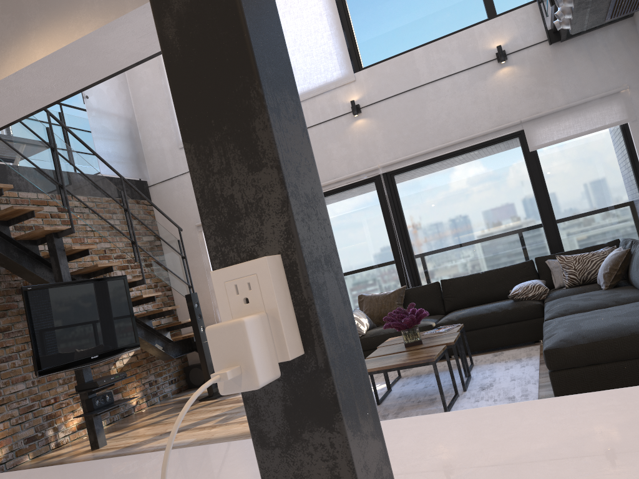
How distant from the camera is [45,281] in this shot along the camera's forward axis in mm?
5225

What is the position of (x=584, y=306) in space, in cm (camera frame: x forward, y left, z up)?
(386, -185, -41)

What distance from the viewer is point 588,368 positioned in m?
2.85

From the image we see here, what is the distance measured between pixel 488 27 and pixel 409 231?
240 centimetres

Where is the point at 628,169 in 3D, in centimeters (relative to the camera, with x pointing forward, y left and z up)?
(564, -315, 80)

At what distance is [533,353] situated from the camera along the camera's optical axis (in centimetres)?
447

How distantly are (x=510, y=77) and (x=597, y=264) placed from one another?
2282 millimetres

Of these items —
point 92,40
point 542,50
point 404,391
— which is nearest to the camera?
point 92,40

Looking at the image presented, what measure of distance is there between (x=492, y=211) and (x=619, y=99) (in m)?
1.65

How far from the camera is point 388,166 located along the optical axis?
6485 millimetres

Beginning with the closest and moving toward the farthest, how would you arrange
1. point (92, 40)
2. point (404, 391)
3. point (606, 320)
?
point (92, 40), point (606, 320), point (404, 391)

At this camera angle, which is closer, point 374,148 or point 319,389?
point 319,389

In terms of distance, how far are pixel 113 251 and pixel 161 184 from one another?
4.28ft

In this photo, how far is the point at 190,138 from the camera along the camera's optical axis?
1.83ft

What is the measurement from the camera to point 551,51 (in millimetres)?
5797

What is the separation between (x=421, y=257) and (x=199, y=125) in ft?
19.9

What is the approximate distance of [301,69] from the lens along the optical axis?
22.5ft

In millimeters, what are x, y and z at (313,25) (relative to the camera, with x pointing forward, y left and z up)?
(6779, 73, 2731)

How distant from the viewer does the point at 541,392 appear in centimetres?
336

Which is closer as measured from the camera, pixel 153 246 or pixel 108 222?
pixel 108 222

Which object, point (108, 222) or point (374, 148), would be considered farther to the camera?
point (374, 148)

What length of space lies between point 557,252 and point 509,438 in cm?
564

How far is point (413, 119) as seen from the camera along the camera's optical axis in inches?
251
